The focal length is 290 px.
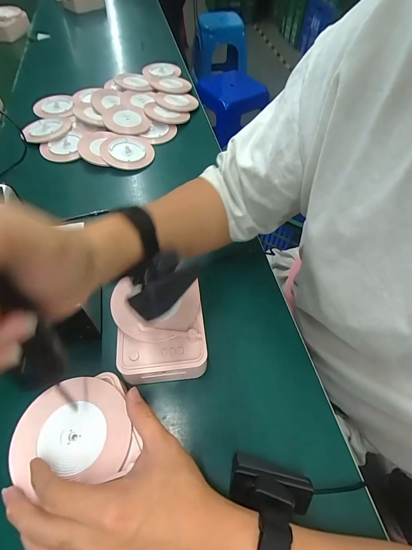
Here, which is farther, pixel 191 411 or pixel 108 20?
pixel 108 20

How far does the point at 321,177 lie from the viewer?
241mm

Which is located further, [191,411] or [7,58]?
[7,58]

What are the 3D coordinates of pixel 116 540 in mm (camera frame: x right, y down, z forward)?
(-62, 185, 203)

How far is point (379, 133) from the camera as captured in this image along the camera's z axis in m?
0.195

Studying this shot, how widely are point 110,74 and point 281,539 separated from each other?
3.846ft

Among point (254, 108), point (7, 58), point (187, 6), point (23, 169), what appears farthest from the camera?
point (187, 6)

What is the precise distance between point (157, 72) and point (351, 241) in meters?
0.755

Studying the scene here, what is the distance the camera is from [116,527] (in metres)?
0.202

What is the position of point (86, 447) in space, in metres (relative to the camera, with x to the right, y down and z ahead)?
(-0.107, 0.155, 0.261)

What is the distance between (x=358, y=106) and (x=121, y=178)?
1.413 feet

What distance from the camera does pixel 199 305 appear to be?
13.42 inches

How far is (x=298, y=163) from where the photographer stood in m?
0.261

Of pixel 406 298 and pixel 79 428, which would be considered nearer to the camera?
pixel 406 298

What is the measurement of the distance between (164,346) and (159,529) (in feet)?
0.499

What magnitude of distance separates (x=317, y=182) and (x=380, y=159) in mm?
53

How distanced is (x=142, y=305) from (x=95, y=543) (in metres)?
0.168

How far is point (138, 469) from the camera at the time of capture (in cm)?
23.4

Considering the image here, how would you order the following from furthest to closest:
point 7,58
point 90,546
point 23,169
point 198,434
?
point 7,58 → point 23,169 → point 198,434 → point 90,546

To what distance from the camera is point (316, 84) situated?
224 millimetres

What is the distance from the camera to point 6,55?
2.963 ft

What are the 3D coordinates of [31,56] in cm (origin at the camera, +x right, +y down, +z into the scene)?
(-50.0, -62.5, 83.5)

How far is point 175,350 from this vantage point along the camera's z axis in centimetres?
31.8
